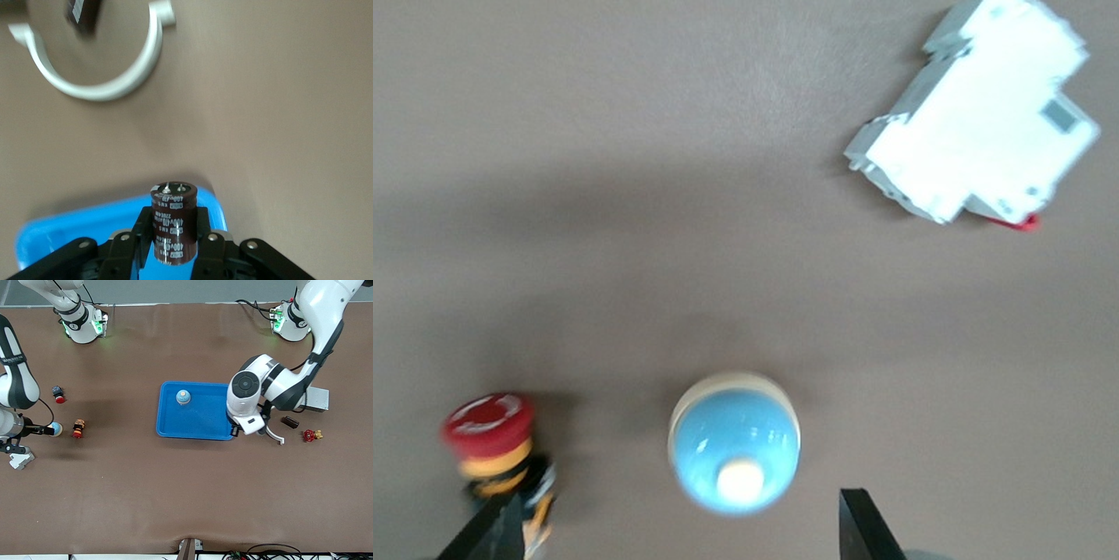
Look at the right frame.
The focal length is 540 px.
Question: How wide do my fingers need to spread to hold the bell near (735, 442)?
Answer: Approx. 2.3in.

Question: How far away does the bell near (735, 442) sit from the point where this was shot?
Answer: Approx. 9.0in.

